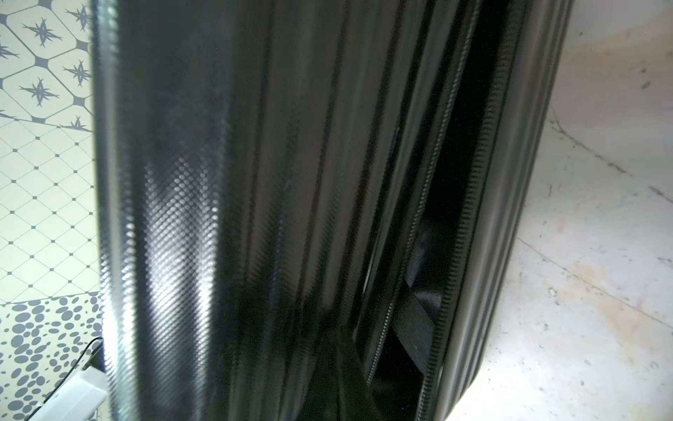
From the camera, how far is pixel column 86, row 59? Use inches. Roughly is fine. about 21 in
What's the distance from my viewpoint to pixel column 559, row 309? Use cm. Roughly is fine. about 15 cm
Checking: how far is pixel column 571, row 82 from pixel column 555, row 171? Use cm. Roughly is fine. about 5 cm
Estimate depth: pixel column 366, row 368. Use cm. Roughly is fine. about 10 cm
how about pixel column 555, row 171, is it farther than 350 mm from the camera no
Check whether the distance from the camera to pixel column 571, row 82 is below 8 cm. no
